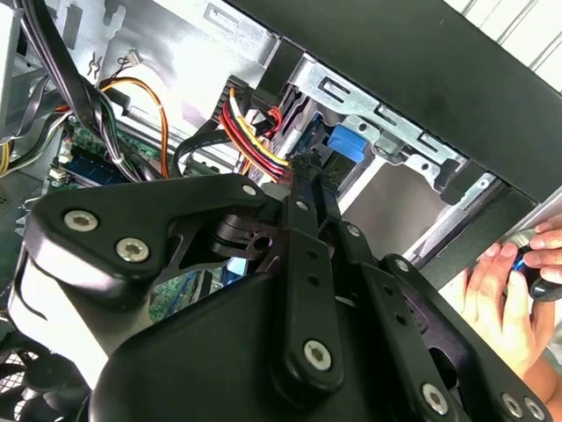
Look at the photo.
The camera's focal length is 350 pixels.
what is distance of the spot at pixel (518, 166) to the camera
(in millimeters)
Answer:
Approximately 141 millimeters.
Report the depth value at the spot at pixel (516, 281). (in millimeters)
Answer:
Approximately 333 millimeters.
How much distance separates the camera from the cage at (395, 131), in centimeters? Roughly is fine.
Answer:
Approximately 14 centimeters.
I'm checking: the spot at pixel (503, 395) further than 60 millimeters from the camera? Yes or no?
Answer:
Yes.
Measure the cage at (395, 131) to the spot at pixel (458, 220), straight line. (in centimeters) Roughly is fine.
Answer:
Approximately 6 centimeters.
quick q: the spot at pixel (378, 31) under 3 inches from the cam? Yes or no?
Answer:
No.
